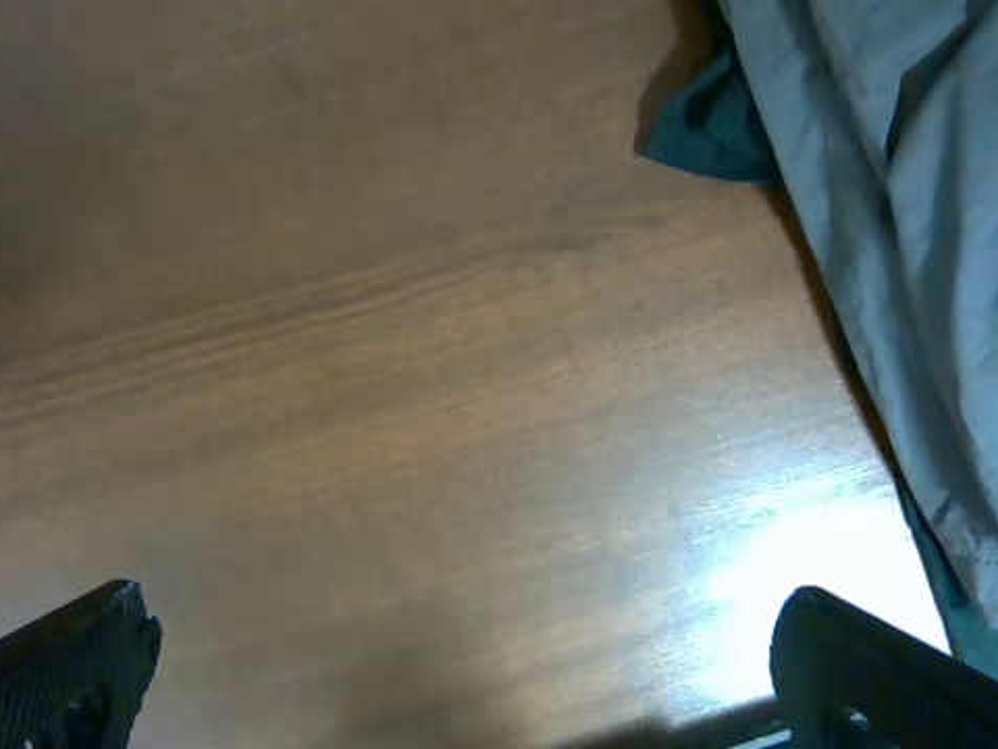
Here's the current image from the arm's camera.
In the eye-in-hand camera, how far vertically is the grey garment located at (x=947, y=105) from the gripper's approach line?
up: 5.3 cm
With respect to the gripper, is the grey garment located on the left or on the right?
right
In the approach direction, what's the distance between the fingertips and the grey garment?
30.3 cm
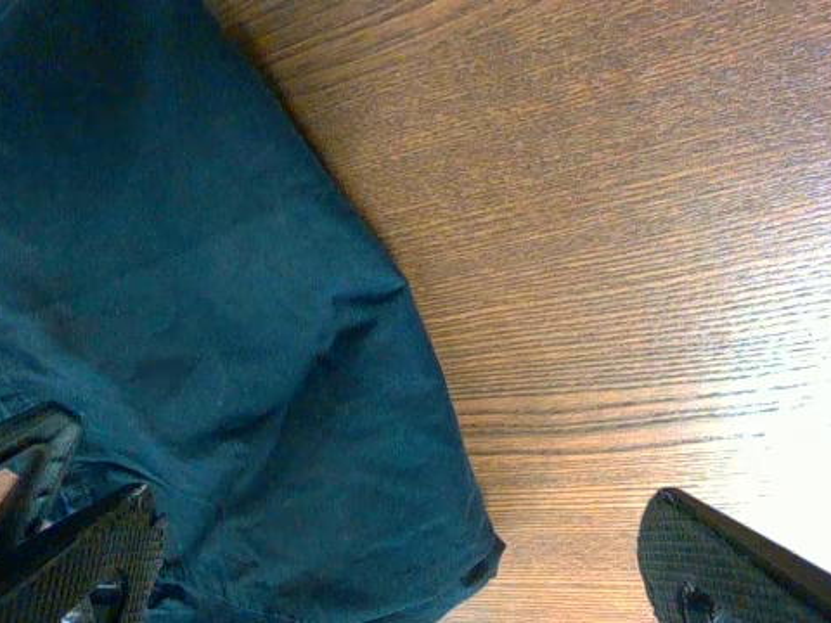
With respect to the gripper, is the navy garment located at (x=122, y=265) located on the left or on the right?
left
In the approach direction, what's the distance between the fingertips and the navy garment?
15.5 cm
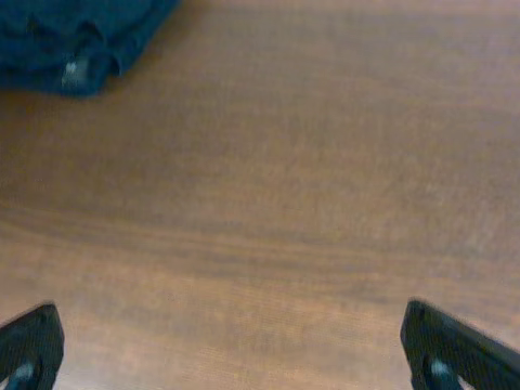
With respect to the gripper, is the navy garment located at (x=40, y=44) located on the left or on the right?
left
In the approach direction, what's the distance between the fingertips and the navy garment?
30.1 cm
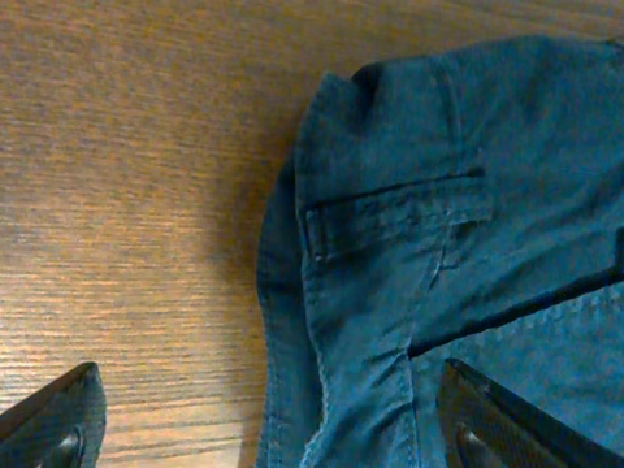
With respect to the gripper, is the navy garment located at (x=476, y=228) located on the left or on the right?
right
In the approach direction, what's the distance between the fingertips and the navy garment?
7.3 cm
